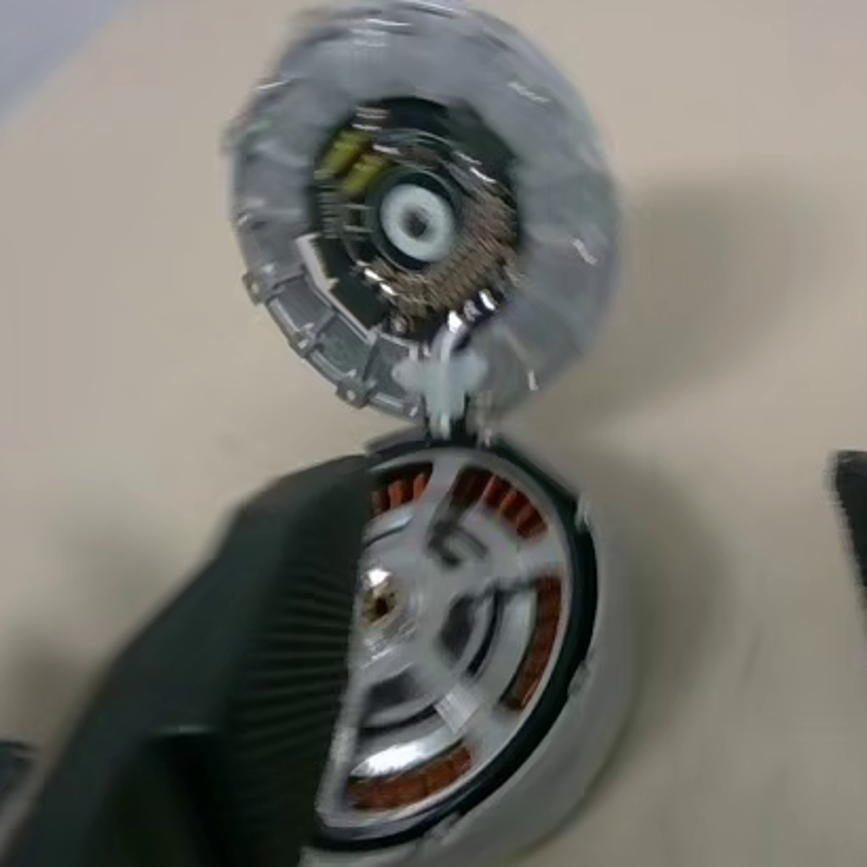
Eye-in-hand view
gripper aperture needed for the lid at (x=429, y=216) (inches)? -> approximately 3.4 inches
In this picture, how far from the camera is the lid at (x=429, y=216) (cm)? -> approximately 18.0 centimeters
